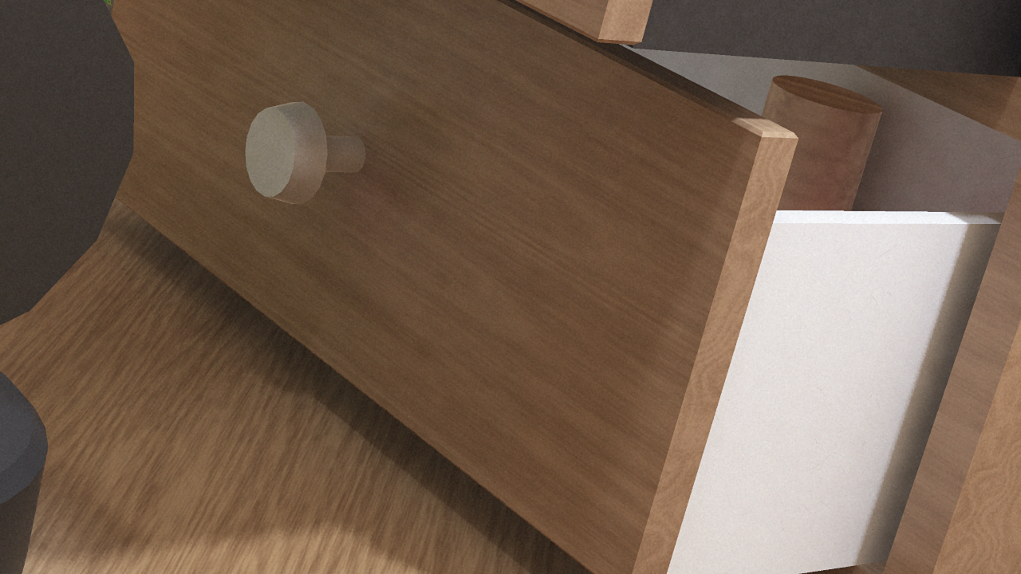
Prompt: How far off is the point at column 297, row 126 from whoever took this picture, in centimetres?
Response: 57.4 cm.

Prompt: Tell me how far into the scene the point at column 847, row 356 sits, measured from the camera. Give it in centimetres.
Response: 53.6 cm.

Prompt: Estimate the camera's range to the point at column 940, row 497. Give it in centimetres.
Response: 55.2 cm.

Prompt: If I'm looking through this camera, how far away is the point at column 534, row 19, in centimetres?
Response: 53.9 cm.

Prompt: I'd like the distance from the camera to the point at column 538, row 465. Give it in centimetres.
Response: 54.1 cm.

